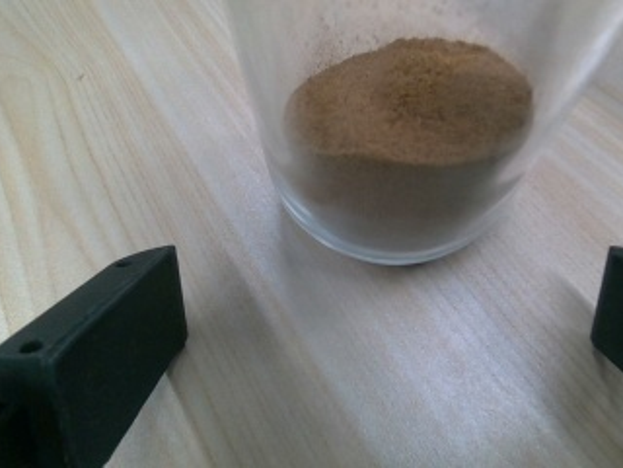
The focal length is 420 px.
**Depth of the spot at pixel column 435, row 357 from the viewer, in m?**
about 0.121 meters

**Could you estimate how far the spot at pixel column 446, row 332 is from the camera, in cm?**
about 12.3 centimeters

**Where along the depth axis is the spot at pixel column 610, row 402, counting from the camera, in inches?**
about 4.3 inches

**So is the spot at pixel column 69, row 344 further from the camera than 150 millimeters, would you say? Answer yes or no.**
no

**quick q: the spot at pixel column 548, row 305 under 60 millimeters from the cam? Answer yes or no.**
no

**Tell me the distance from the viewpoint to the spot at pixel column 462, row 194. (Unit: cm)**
about 10.3 centimeters

